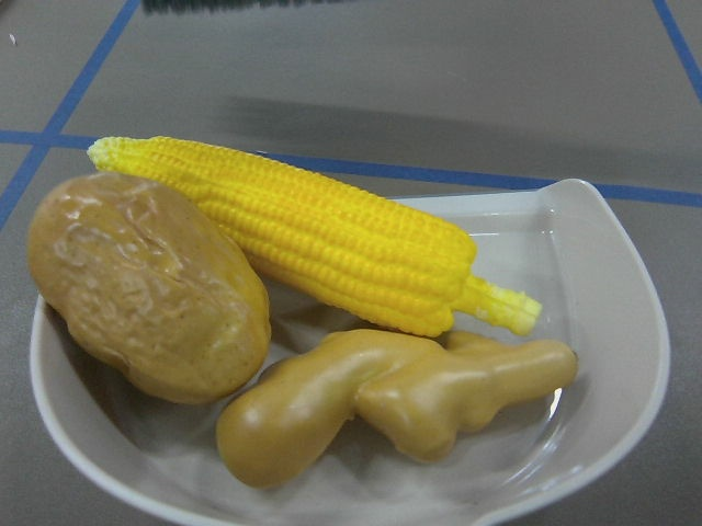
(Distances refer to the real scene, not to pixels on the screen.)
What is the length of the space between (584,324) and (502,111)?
150 millimetres

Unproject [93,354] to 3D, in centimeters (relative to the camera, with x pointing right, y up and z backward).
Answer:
(-8.0, -2.8, -15.9)

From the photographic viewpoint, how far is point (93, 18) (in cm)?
35.8

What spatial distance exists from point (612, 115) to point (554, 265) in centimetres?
13.2

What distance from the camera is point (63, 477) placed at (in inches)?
7.45

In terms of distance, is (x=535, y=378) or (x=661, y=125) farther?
(x=661, y=125)

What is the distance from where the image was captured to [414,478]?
7.52 inches

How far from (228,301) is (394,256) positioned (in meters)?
0.061

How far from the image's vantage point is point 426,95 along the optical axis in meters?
0.319

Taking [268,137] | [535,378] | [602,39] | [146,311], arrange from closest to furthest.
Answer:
1. [146,311]
2. [535,378]
3. [268,137]
4. [602,39]

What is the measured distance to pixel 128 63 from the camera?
1.081 feet

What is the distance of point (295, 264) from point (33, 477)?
12.5 cm

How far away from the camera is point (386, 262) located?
0.613 feet

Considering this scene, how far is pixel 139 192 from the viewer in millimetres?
166

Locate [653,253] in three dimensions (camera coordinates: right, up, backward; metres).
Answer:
(0.151, 0.006, -0.255)

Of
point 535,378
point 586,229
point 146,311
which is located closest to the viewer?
point 146,311

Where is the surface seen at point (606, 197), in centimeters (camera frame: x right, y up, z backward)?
(13.8, 3.7, -27.6)

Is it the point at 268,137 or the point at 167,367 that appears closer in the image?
the point at 167,367

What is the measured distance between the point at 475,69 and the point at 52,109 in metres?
0.265

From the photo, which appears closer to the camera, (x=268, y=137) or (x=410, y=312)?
(x=410, y=312)

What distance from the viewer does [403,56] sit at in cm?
34.1

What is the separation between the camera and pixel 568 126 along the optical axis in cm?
30.8

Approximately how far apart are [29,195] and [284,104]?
0.149 metres
